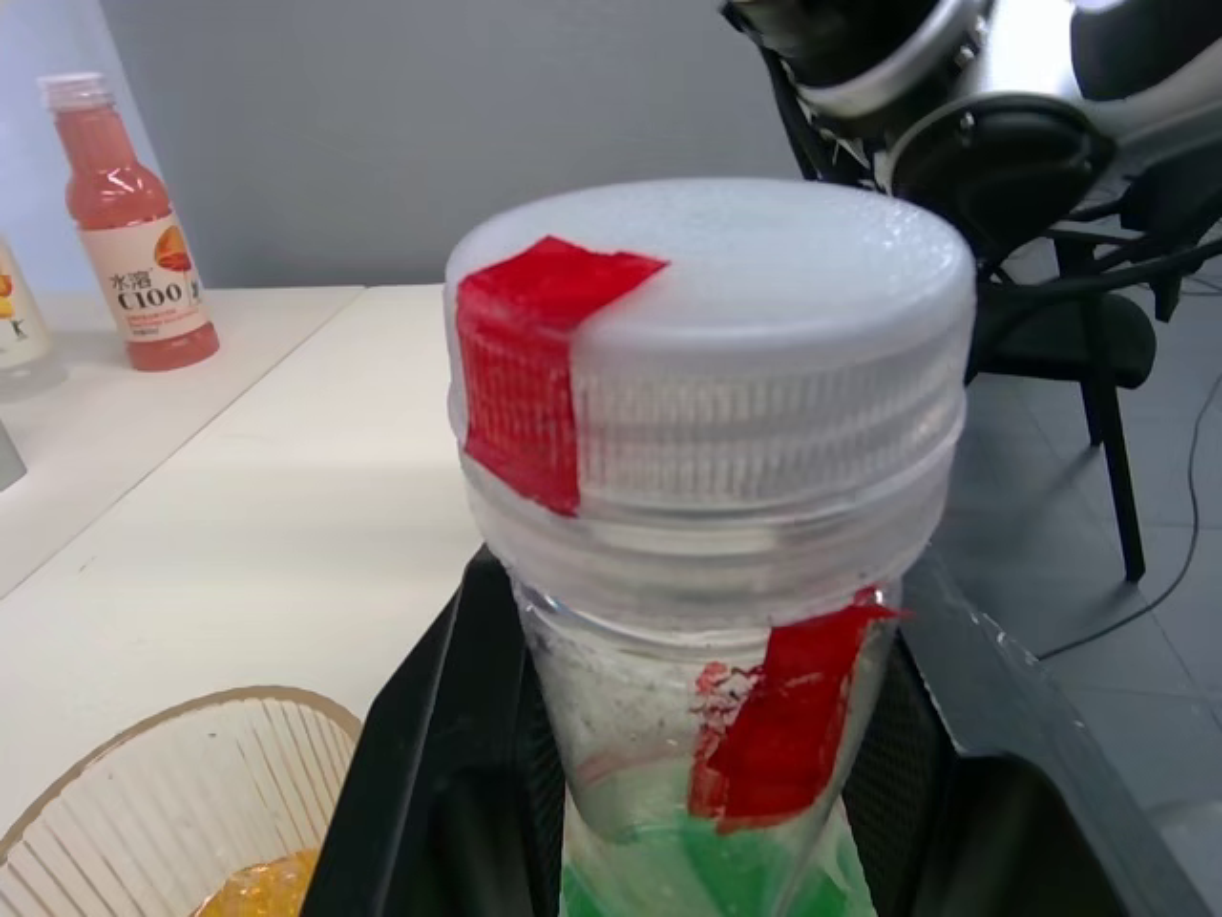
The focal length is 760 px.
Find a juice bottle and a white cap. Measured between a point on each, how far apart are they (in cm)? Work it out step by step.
Juice bottle: pixel (121, 209), depth ≈ 50.5 cm
White cap: pixel (65, 90), depth ≈ 47.3 cm
Difference in the image plane ≈ 6.7 cm
Depth difference = 50.5 - 47.3 = 3.2 cm
Straight-line distance = √(difference in the image plane² + depth difference²) = √(6.7² + 3.2²) = 7.4 cm
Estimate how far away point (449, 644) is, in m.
0.06
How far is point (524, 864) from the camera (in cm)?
6.0
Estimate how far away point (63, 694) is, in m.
0.28
